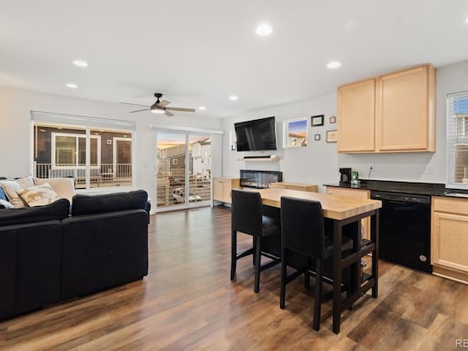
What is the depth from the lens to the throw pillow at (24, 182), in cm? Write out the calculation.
Opposite edges: (14, 180), (32, 176)
Actual size across the view ~ 29.6 cm
Size in pixels = sqrt((32 - 14)**2 + (180 - 176)**2) = 18 px
Focal length ~ 250 px
Distance = focal length * actual size / size in pixels = 250 * 29.6 / 18 = 411.1 cm
